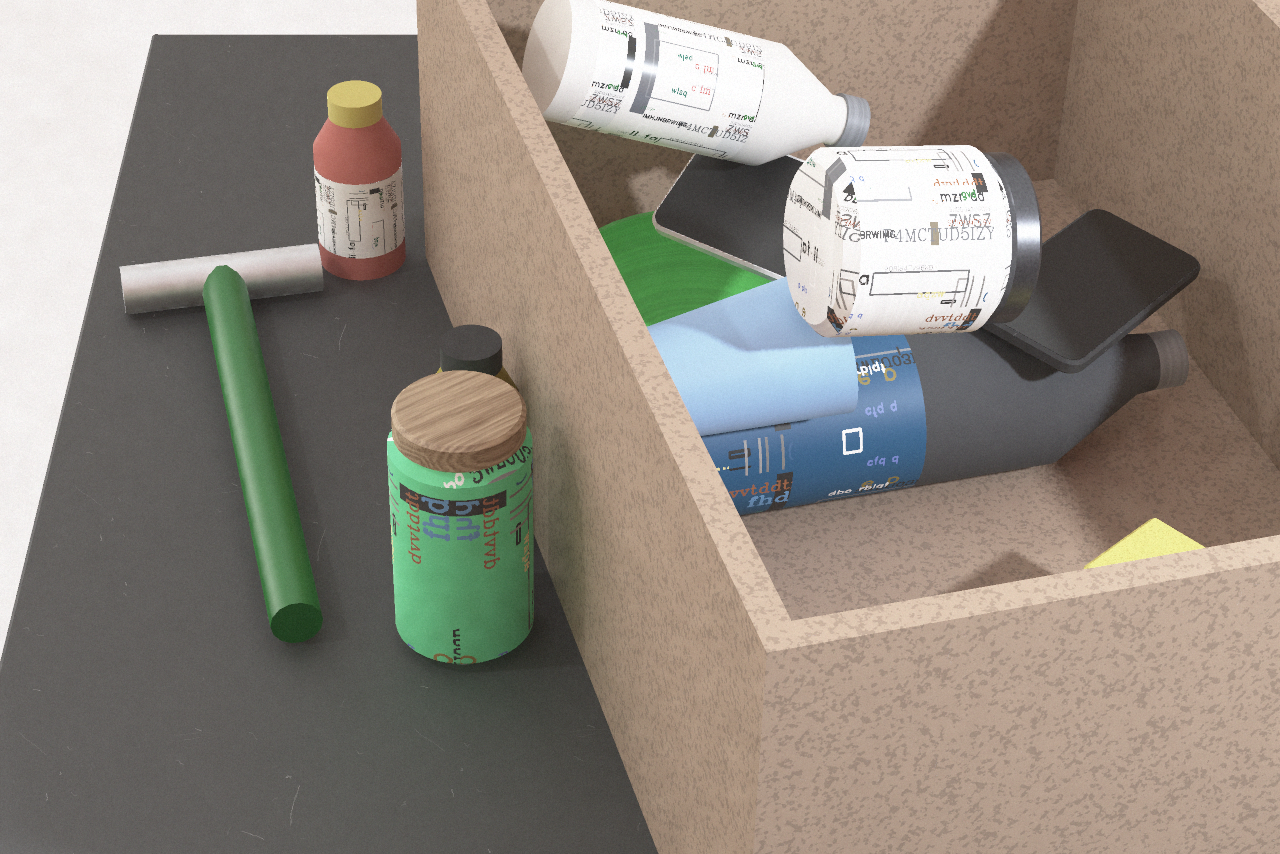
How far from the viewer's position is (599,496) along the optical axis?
3.675ft

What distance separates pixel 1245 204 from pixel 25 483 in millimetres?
1569

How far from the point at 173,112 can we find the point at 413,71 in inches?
6.18

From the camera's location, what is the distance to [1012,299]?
3.763 feet

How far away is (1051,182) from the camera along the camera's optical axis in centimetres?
155.5

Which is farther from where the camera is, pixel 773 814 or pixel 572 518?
pixel 572 518

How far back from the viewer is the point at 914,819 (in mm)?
967

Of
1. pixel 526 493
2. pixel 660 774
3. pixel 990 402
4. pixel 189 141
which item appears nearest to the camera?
pixel 660 774

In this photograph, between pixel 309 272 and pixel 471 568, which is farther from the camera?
pixel 309 272

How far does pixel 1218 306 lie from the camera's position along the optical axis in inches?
53.99

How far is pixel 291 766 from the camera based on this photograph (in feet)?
3.777

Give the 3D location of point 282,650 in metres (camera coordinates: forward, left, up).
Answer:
(1.212, 0.169, -0.106)

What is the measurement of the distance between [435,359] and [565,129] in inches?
6.02

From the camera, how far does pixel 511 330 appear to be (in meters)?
1.260

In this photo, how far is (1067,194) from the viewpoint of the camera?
1.542m

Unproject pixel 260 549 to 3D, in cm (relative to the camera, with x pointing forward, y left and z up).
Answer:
(124.0, 18.4, -5.9)

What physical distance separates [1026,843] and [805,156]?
59.9 centimetres
